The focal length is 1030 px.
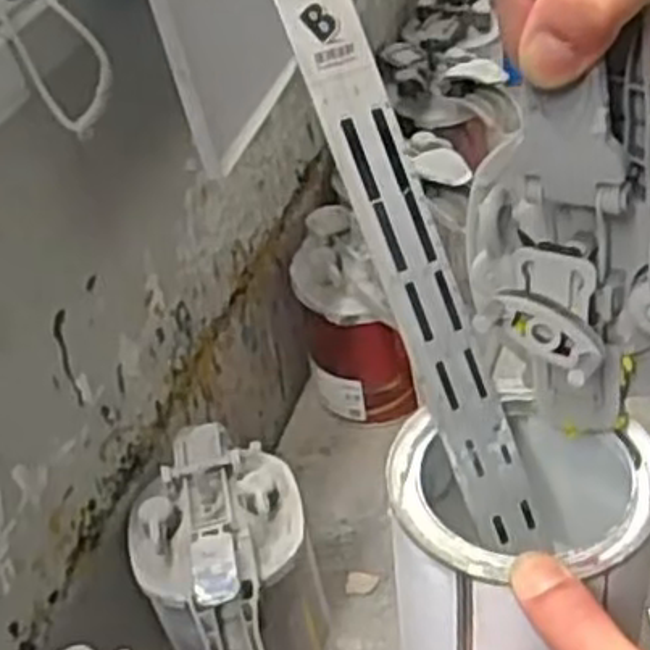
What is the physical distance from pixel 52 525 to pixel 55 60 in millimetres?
260

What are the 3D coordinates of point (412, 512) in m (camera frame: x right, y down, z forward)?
(0.034, 0.073, 0.398)

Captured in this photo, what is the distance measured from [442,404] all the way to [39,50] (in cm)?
25.7

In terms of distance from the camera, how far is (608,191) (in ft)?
1.111

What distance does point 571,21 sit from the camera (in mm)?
301

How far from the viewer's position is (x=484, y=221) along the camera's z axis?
1.258 feet

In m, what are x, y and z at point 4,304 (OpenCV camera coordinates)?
(-0.164, -0.010, 0.551)

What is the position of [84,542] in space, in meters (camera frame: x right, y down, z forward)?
(-0.144, 0.132, 0.640)

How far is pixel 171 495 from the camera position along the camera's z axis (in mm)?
660

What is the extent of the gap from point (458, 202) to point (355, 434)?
21.8 centimetres

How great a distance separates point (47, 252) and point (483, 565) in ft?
1.052

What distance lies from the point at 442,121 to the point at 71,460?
22.08 inches

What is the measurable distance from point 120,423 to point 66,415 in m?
0.062

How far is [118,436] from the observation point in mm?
665

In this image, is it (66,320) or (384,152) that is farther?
(66,320)

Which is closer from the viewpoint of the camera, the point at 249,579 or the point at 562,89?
the point at 562,89

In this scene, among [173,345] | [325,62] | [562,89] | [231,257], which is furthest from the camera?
[231,257]

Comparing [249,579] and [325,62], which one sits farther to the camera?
[249,579]

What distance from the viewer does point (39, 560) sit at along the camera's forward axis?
0.597 m

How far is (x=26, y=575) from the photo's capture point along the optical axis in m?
0.586

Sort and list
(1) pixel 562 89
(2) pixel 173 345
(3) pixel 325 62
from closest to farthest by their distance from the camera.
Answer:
1. (1) pixel 562 89
2. (3) pixel 325 62
3. (2) pixel 173 345

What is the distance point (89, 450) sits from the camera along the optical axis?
24.82 inches

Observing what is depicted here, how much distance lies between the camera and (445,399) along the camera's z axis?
0.426 m
